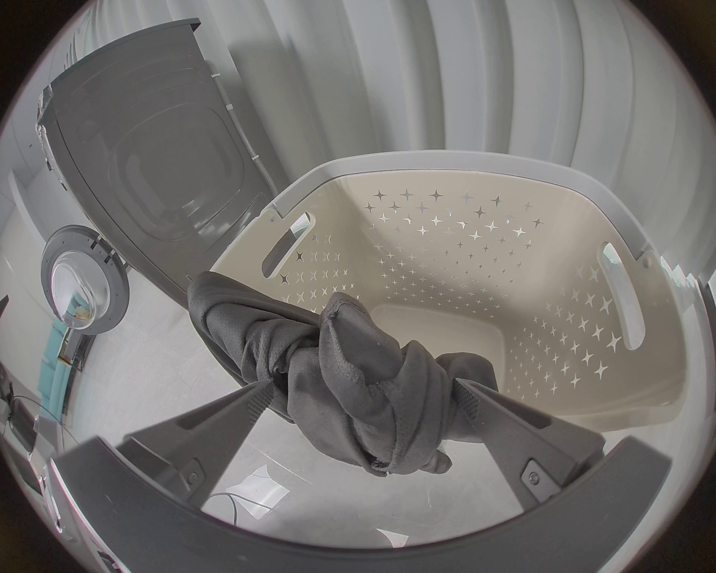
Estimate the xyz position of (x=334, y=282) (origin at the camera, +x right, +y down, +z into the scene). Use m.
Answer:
(-0.042, -0.005, 0.332)

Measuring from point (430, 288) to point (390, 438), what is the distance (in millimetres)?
352

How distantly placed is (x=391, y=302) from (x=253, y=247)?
0.362 meters

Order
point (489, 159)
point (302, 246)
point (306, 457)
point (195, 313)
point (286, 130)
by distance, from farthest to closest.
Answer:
point (286, 130) > point (306, 457) > point (302, 246) > point (489, 159) > point (195, 313)

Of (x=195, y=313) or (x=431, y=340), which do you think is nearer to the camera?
(x=195, y=313)

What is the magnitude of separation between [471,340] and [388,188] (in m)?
0.355

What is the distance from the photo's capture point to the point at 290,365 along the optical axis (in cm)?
10.6

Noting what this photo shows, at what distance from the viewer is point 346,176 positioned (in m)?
0.255

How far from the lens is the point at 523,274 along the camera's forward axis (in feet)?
0.825

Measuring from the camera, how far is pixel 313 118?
45.2 cm

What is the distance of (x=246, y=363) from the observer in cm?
10.3

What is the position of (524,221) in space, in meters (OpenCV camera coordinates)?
(0.216, -0.084, 0.197)

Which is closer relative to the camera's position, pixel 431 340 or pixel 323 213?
pixel 323 213

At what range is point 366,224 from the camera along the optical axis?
0.317 meters

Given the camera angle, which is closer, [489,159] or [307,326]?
[307,326]

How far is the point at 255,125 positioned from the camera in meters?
0.435

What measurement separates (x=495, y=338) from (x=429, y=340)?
0.151 metres

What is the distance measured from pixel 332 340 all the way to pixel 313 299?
200 millimetres

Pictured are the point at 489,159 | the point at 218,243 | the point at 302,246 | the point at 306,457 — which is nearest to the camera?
the point at 489,159

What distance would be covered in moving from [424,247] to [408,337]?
219 millimetres

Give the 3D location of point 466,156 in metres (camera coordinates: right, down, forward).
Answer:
(0.126, -0.151, 0.182)

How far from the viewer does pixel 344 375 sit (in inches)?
3.24

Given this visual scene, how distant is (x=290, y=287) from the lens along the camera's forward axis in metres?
0.245
